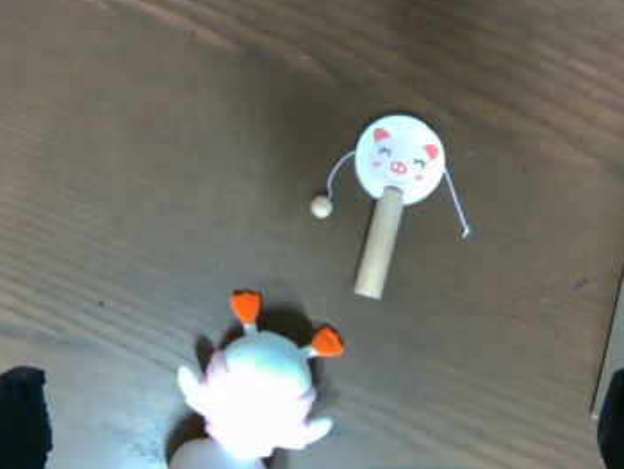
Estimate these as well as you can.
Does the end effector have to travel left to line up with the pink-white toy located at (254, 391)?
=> Yes
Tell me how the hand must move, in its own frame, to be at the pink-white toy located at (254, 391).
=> Left 0.029 m, then down 0.127 m, then forward 0.130 m
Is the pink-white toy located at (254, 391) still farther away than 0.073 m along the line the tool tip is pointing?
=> Yes
